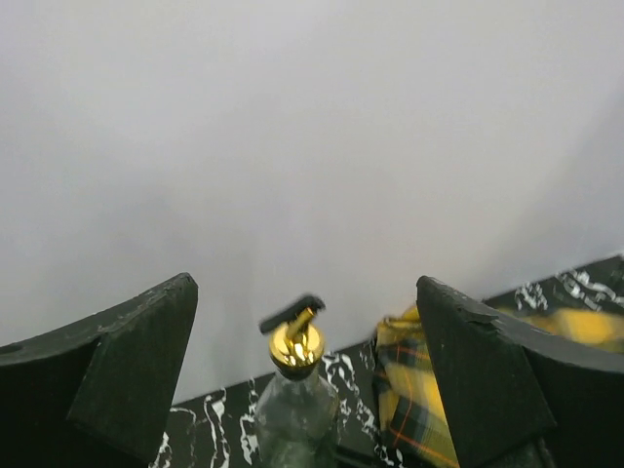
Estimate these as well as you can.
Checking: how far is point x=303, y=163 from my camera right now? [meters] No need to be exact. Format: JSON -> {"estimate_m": 0.33}
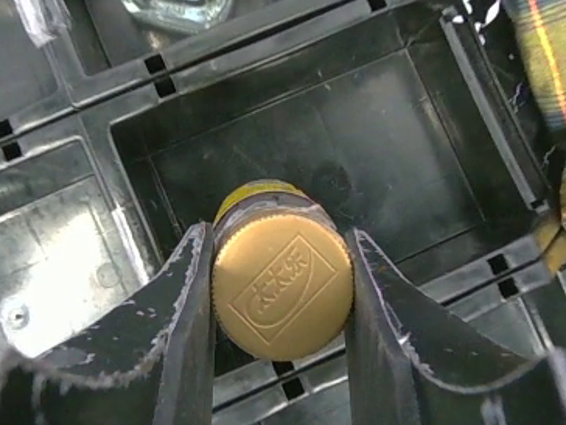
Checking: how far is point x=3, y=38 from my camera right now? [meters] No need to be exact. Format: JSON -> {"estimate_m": 0.31}
